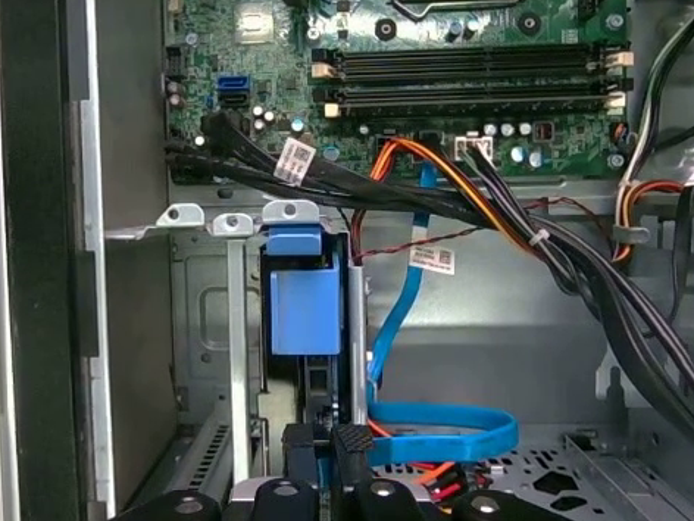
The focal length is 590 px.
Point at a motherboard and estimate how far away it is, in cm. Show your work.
Position in the image: (353, 6)
Edges: (166, 22), (628, 22)
Apparent size = 628 − 166 = 462 px
Real size ≈ 24.6 cm
Depth = focal length × real size / apparent size = 590 × 24.6 / 462 = 31.4 cm
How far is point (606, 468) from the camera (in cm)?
29.6
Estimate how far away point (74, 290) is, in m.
0.171
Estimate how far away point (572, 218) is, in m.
0.319
